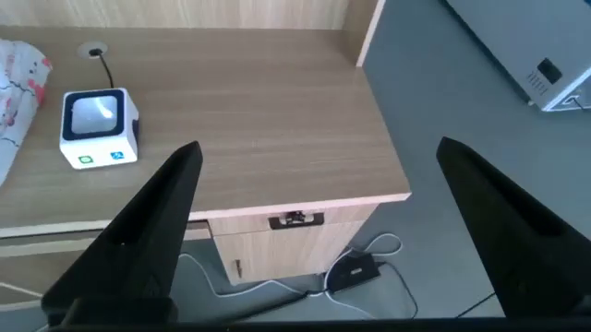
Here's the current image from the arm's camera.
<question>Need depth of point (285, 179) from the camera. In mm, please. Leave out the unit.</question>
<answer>488</answer>
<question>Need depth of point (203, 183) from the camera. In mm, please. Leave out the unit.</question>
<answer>463</answer>
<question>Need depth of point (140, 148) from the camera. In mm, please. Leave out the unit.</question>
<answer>480</answer>
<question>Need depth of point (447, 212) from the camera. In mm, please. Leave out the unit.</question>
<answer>1274</answer>
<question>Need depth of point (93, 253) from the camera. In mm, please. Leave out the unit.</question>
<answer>72</answer>
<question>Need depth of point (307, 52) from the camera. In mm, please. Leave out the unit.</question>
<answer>666</answer>
